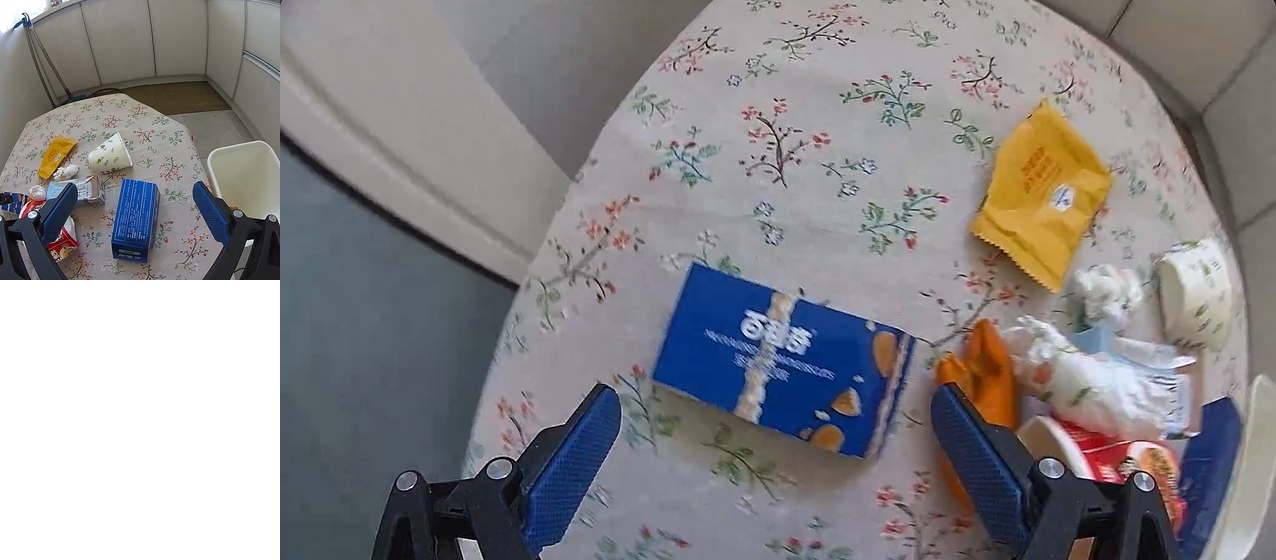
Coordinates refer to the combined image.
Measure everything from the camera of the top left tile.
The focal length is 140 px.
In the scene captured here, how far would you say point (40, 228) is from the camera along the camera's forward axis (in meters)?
0.054

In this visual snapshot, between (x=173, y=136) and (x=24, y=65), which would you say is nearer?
(x=173, y=136)

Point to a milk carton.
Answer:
(89, 193)

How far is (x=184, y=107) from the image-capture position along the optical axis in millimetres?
825

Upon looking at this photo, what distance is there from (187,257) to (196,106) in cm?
81.6

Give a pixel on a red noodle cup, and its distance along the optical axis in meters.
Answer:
(61, 244), 0.147 meters

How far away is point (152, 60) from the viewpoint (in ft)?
2.878

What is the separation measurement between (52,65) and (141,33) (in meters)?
0.569

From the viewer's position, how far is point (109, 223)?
0.218 metres

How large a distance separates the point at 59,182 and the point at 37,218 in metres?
0.228

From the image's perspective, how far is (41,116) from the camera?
0.479m

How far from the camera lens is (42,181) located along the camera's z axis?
0.287 meters

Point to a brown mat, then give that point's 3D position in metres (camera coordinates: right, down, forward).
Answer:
(175, 97), at (0.238, -0.281, 0.906)

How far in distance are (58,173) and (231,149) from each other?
0.400 meters

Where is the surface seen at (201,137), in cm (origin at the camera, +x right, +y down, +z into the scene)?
(30.4, -1.7, 66.7)

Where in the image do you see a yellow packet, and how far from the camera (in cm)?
(56, 155), 32.6 cm

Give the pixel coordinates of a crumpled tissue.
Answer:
(66, 172)

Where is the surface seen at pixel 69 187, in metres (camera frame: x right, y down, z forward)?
(-0.053, 0.035, 0.095)

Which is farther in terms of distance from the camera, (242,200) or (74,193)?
(242,200)

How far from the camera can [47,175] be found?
0.280 metres

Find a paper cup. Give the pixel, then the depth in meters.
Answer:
(110, 156), 0.275 meters

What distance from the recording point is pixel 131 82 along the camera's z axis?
1.011 m

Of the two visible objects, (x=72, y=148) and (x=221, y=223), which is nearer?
(x=221, y=223)
